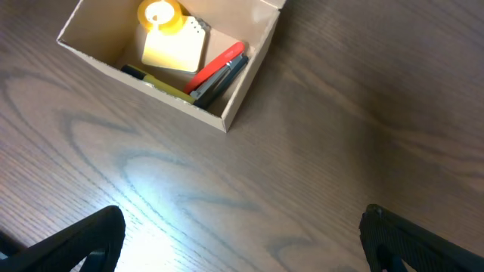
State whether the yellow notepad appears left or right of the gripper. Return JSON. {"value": "left"}
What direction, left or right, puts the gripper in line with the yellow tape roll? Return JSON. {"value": "left"}
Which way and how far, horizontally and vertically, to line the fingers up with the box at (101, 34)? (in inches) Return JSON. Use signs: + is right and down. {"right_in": -6.7, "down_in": -2.4}
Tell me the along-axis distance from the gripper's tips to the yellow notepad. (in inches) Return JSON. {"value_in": 11.0}
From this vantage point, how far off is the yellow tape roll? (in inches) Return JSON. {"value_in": 13.1}
